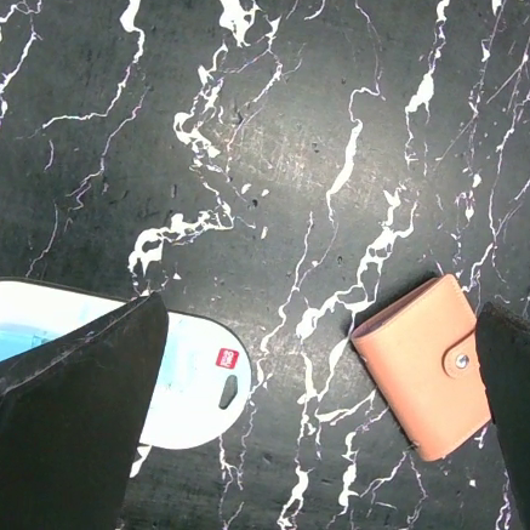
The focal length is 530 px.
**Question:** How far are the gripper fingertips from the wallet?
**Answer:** approx 19.4 cm

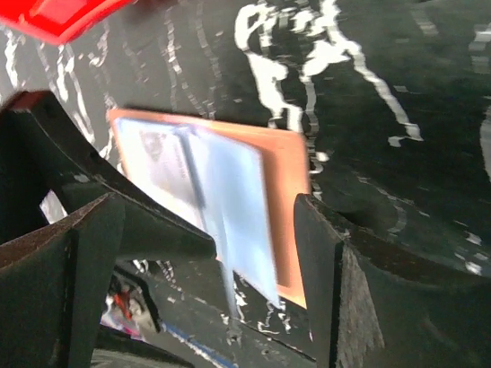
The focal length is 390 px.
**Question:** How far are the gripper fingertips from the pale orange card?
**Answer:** approx 5.5 cm

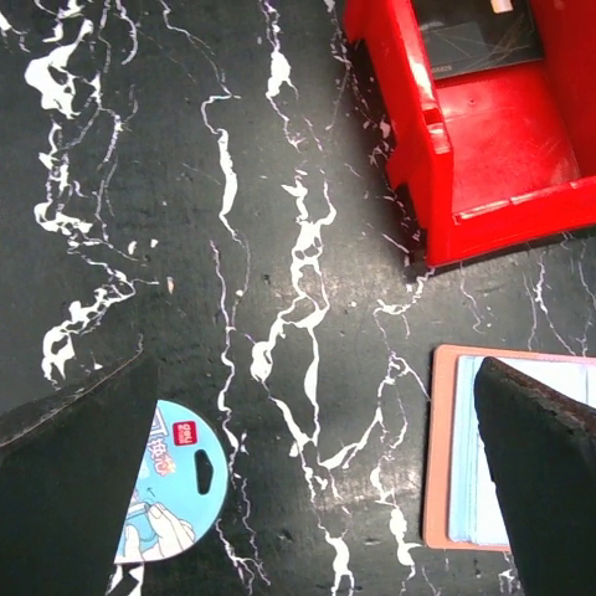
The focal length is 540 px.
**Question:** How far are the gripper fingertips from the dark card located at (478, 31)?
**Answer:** approx 25.1 cm

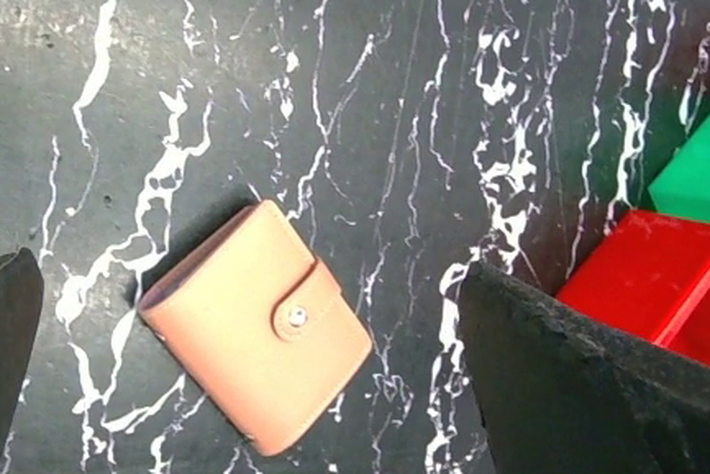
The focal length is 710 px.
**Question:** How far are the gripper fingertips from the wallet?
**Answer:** approx 18.1 cm

